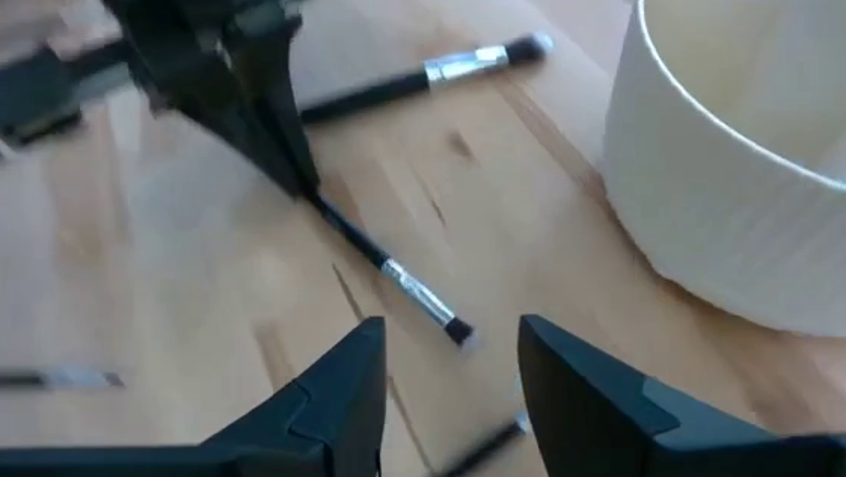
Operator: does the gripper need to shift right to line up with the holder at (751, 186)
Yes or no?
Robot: Yes
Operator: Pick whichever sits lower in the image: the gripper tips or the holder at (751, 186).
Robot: The gripper tips
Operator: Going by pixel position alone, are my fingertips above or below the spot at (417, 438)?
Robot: Above
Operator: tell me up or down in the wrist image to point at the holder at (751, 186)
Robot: Up
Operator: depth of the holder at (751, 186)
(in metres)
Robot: 0.129 metres
